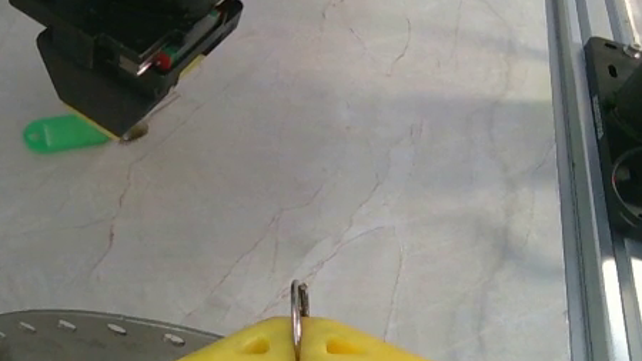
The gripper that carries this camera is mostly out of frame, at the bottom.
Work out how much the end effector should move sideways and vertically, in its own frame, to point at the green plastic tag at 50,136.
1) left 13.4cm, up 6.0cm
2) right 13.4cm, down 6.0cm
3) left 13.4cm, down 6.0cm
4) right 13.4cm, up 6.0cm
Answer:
3
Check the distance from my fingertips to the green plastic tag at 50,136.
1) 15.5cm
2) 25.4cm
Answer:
2
